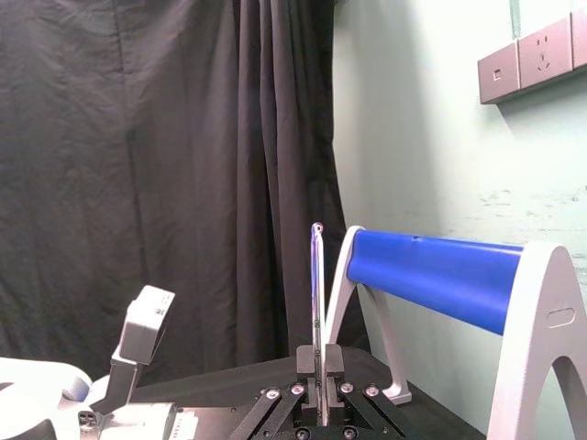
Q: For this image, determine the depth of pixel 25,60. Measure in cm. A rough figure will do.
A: 117cm.
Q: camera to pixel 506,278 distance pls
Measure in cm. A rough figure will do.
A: 28cm.
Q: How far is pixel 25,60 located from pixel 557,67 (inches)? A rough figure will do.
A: 57in.
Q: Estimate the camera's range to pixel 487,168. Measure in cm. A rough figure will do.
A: 74cm.
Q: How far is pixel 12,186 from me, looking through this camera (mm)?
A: 1180mm.
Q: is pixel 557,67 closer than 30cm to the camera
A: No.
